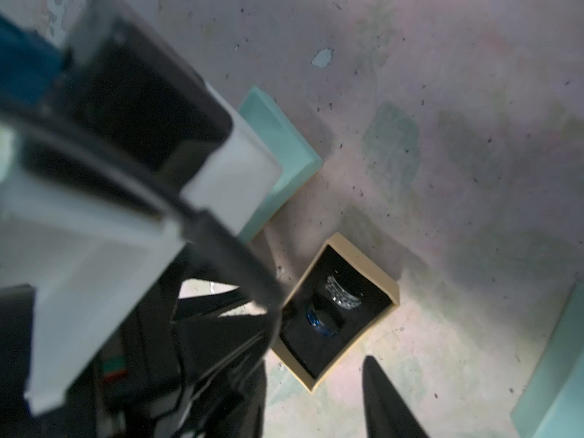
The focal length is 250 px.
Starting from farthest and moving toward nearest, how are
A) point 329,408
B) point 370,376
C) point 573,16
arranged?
1. point 329,408
2. point 573,16
3. point 370,376

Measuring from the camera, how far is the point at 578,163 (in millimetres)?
108

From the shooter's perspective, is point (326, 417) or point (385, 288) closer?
point (385, 288)

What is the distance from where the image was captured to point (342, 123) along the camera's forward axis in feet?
0.484

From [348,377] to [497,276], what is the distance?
0.108 m

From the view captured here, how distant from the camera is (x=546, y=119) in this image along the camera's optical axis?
11.1 centimetres

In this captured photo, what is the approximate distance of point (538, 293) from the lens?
0.118 meters

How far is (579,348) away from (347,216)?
0.132 m

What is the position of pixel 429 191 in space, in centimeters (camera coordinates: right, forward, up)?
(7.7, 13.3, 1.4)

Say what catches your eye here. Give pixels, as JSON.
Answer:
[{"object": "black-blue ring", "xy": [318, 323]}, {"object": "silver ring", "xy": [344, 294]}]

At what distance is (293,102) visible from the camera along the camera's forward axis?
15.8 cm

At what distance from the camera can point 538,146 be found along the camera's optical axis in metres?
0.113

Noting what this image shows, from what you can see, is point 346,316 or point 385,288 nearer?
point 385,288

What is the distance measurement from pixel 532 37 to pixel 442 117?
4.7cm

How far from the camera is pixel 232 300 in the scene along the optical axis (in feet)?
0.492

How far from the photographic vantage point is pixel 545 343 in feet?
0.387

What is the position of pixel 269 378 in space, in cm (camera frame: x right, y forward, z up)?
(-1.6, 18.5, -11.3)
